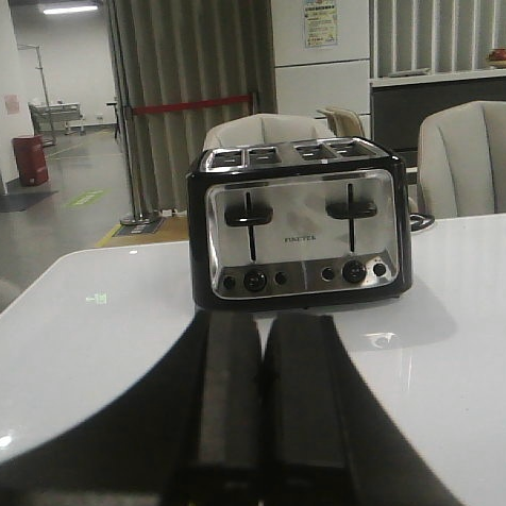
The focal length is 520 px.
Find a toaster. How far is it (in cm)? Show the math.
Position in the image: (299, 223)
Edges: (189, 232), (407, 215)
Span in pixels = √((407 − 189)² + (232 − 215)²) = 219 px
Actual span ≈ 25.1 cm
Depth = focal length × actual span ÷ span in pixels = 520 × 25.1 ÷ 219 = 59.6 cm
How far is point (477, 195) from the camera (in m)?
1.393
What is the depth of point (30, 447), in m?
0.424
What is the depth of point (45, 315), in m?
0.682
